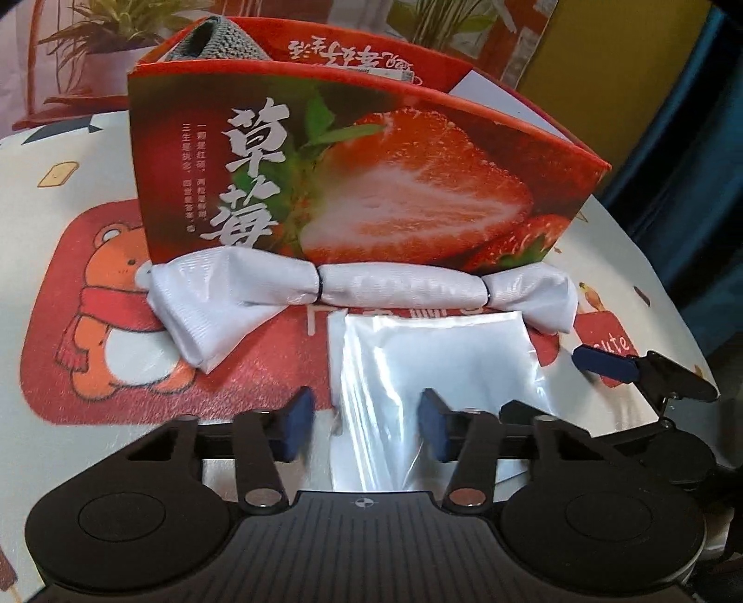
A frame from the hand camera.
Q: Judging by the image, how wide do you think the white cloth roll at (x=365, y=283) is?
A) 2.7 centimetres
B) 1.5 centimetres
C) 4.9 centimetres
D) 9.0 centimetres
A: A
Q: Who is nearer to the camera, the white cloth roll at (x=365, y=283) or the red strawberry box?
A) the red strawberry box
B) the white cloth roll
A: A
